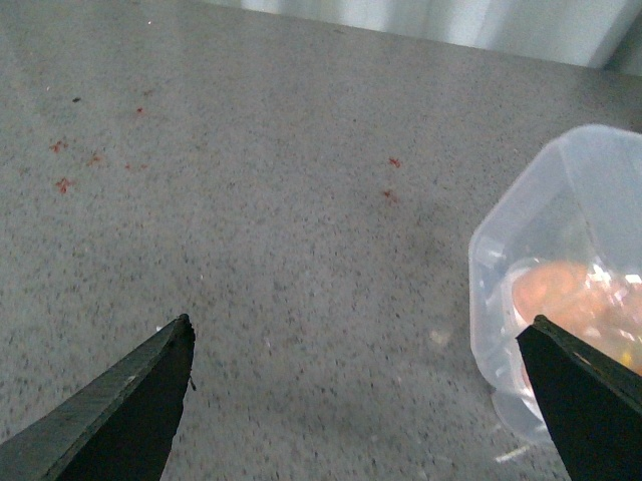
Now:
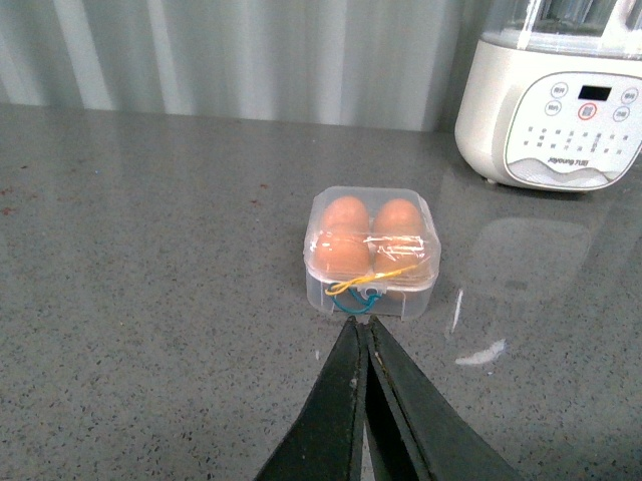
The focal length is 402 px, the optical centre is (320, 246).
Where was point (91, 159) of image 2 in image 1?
[157, 88]
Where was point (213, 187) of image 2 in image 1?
[324, 157]
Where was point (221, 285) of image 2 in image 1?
[366, 367]
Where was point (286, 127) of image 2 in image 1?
[400, 45]
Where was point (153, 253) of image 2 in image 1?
[262, 287]
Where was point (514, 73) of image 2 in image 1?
out of view
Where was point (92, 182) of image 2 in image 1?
[163, 133]
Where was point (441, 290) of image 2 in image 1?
out of view
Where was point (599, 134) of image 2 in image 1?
out of view
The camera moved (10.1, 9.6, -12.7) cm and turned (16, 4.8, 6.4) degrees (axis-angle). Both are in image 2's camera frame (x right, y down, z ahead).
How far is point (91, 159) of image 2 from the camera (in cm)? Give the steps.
In image 1: (157, 88)
Lens distortion: small
With the camera's turn undone = (157, 88) rotated by (-16, -4.8, -6.4) degrees = (117, 224)
Parallax in y = 224 − 159 = 65 px
Pixels from centre = 224 − 246 = -22 px
Depth = (focal length × move down − pixels from centre × move ahead) ÷ parallax = (402 × 9.6 − (-22) × (-12.7)) ÷ 65 = (3859.2 − 279.4) ÷ 65 = 3579.8 ÷ 65 = 55.1 cm
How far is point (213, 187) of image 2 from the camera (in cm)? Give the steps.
In image 1: (324, 157)
Lens distortion: small
With the camera's turn undone = (324, 157) rotated by (-16, -4.8, -6.4) degrees = (287, 272)
Parallax in y = 272 − 187 = 85 px
Pixels from centre = 272 − 246 = 26 px
Depth = (focal length × move down − pixels from centre × move ahead) ÷ parallax = (402 × 9.6 − 26 × (-12.7)) ÷ 85 = (3859.2 − (-330.2)) ÷ 85 = 4189.4 ÷ 85 = 49.3 cm
